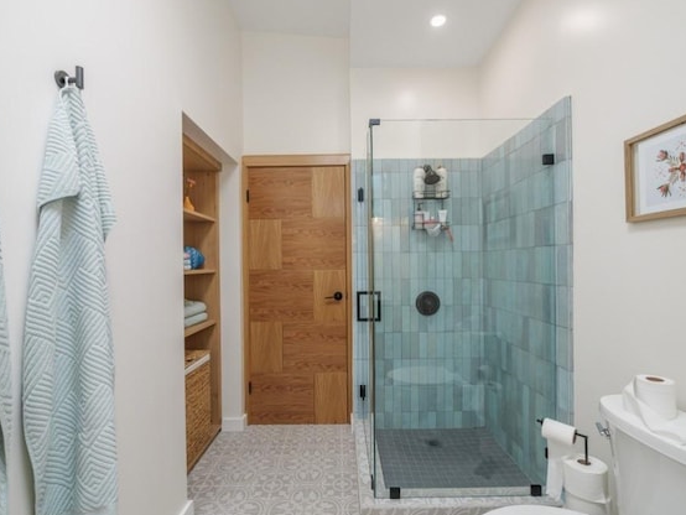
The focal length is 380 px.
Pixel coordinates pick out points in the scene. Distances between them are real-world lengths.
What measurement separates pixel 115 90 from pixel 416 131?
156 cm

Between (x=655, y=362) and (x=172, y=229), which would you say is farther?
(x=172, y=229)

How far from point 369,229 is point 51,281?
1.65 meters

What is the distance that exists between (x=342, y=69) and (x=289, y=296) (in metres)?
1.73

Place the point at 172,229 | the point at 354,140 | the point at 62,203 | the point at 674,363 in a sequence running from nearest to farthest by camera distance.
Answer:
the point at 62,203
the point at 674,363
the point at 172,229
the point at 354,140

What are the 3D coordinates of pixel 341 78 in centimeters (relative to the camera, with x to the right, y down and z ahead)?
(-1, -132, 283)

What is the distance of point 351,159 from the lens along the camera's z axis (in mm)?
2689

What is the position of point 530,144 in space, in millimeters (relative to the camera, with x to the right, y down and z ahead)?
(941, -566, 1905)

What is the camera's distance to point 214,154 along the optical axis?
7.87ft

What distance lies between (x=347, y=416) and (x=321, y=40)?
2796 mm

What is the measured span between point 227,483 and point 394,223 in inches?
67.6

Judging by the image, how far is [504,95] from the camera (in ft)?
7.41

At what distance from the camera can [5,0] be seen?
0.83 metres

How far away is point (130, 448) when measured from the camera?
1.26m

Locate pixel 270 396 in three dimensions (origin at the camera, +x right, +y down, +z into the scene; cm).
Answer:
(-54, 103, 277)

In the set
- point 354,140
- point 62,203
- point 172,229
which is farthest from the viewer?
point 354,140

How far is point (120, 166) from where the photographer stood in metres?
1.25

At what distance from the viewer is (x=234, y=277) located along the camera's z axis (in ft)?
8.82

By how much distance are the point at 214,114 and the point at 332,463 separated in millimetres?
2148

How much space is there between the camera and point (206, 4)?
6.75 ft

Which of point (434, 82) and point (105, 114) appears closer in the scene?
point (105, 114)

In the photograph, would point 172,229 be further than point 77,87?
Yes

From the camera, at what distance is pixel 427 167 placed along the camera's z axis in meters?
2.25
